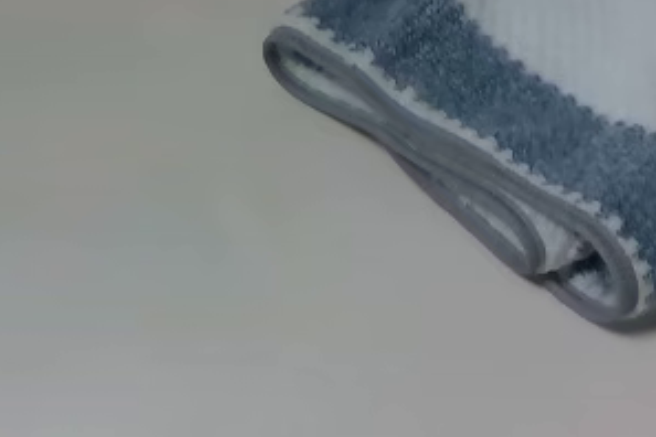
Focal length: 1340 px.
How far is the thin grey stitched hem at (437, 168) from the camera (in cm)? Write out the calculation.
Physical size: about 17.0 cm
Endpoints: (266, 56), (639, 300)
Size in the image = sqrt((639 - 266)^2 + (300 - 56)^2) = 446 px
Depth = focal length * physical size / size in the image = 1340 * 17.0 / 446 = 51.1 cm
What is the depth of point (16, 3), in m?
0.594
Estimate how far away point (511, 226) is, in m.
0.476
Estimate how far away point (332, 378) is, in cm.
47.9
